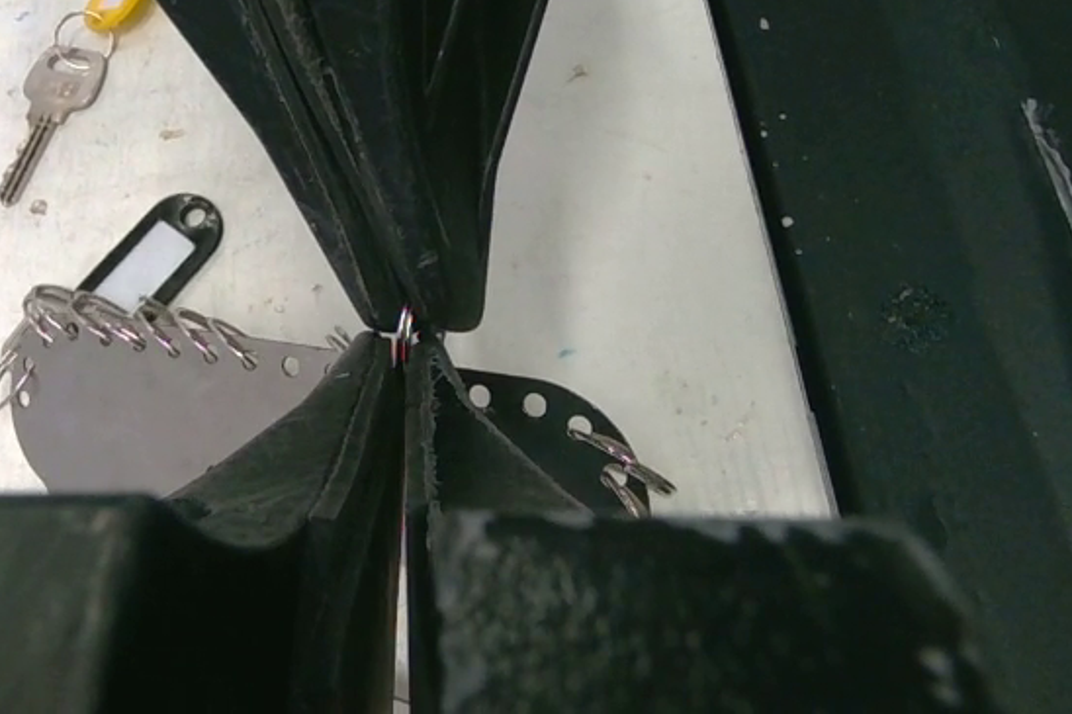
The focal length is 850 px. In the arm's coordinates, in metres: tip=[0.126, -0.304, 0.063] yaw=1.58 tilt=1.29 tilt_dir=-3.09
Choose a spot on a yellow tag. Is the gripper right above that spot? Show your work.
Yellow tag: pixel (110, 8)
Spot straight below the gripper: (402, 351)
Offset right in the picture ≈ -0.104 m
Offset up in the picture ≈ 0.128 m
Picture right, in the arm's axes = (cos(yaw), sin(yaw)) = (cos(1.58), sin(1.58)) = (-0.009, 1.000)
Picture up, in the arm's axes = (-sin(yaw), cos(yaw)) = (-1.000, -0.009)
Move = offset right × picture right + offset up × picture up = -0.104 × (-0.009, 1.000) + 0.128 × (-1.000, -0.009) = (-0.127, -0.105) m
Target = tip + move = (0.126, -0.304) + (-0.127, -0.105) = (-0.001, -0.409) m
Length of the move = √((-0.127)² + (-0.105)²) = 0.165 m
Lined up (within 0.02 m)? 0.165 ≥ 0.02, so no
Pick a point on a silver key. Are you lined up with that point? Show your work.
Silver key: pixel (71, 69)
Spot straight below the gripper: (402, 351)
Offset right in the picture ≈ -0.115 m
Offset up in the picture ≈ 0.109 m
Picture right, in the arm's axes = (cos(yaw), sin(yaw)) = (cos(1.58), sin(1.58)) = (-0.009, 1.000)
Picture up, in the arm's axes = (-sin(yaw), cos(yaw)) = (-1.000, -0.009)
Move = offset right × picture right + offset up × picture up = -0.115 × (-0.009, 1.000) + 0.109 × (-1.000, -0.009) = (-0.108, -0.116) m
Target = tip + move = (0.126, -0.304) + (-0.108, -0.116) = (0.018, -0.420) m
Length of the move = √((-0.108)² + (-0.116)²) = 0.158 m
Lined up (within 0.02 m)? 0.158 ≥ 0.02, so no
